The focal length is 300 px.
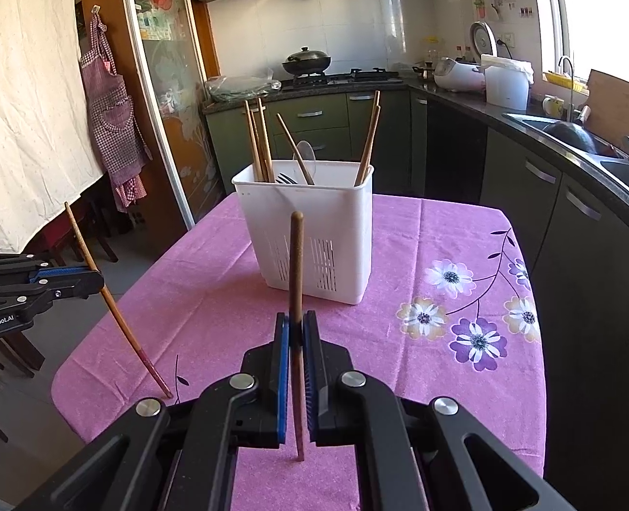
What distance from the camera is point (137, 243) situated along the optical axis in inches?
77.02

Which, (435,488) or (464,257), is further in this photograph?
(464,257)

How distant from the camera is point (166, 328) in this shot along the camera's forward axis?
35.6 centimetres

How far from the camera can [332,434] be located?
69 mm

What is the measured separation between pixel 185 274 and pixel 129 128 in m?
1.119

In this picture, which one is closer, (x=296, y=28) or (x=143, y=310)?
(x=143, y=310)

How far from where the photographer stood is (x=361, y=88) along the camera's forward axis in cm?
156.2

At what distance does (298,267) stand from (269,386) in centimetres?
5.2

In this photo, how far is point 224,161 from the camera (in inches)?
72.54

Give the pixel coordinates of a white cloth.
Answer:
(3, 92)

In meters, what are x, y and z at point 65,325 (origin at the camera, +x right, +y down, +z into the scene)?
(-1.517, 0.443, 1.323)

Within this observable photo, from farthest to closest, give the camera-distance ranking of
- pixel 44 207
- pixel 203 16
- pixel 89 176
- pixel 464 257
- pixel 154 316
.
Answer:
pixel 203 16, pixel 89 176, pixel 44 207, pixel 464 257, pixel 154 316

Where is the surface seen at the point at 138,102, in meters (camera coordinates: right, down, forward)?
(-0.791, -0.701, 1.055)

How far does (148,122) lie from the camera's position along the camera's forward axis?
1114 millimetres

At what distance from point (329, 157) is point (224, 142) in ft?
2.245

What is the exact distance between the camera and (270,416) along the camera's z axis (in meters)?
0.072

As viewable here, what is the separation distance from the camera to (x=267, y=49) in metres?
1.816

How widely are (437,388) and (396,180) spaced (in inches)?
73.36
